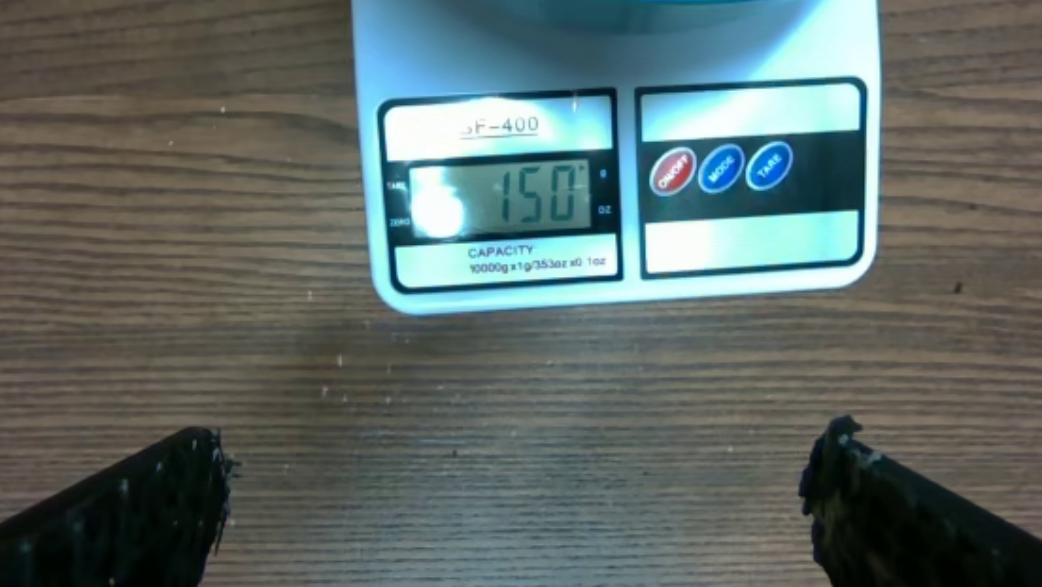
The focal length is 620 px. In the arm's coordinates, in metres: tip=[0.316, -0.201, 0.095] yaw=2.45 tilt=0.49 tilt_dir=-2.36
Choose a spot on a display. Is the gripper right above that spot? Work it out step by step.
Display: pixel (520, 197)
Going straight down, the gripper lands at: (505, 364)
Gap right in the image ≈ 0.003 m
Gap up in the image ≈ 0.052 m
Image right, in the arm's axes = (cos(yaw), sin(yaw)) = (cos(2.45), sin(2.45)) = (-0.770, 0.638)
Image up, in the arm's axes = (-sin(yaw), cos(yaw)) = (-0.638, -0.770)
Move = gap right * image right + gap up * image up = 0.003 * (-0.770, 0.638) + 0.052 * (-0.638, -0.770) = (-0.035, -0.038) m
New position = tip + move = (0.316, -0.201) + (-0.035, -0.038) = (0.281, -0.239) m
Length of the move = sqrt((-0.035)^2 + (-0.038)^2) = 0.052 m
Lined up (within 0.02 m)? 0.052 >= 0.02, so no
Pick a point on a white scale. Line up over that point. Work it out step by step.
White scale: pixel (605, 168)
Going straight down, the gripper lands at: (505, 364)
Gap right in the image ≈ 0.028 m
Gap up in the image ≈ 0.061 m
Image right, in the arm's axes = (cos(yaw), sin(yaw)) = (cos(2.45), sin(2.45)) = (-0.770, 0.638)
Image up, in the arm's axes = (-sin(yaw), cos(yaw)) = (-0.638, -0.770)
Move = gap right * image right + gap up * image up = 0.028 * (-0.770, 0.638) + 0.061 * (-0.638, -0.770) = (-0.060, -0.029) m
New position = tip + move = (0.316, -0.201) + (-0.060, -0.029) = (0.256, -0.230) m
Length of the move = sqrt((-0.060)^2 + (-0.029)^2) = 0.067 m
Lined up to begin with (within 0.02 m)? 0.067 >= 0.02, so no
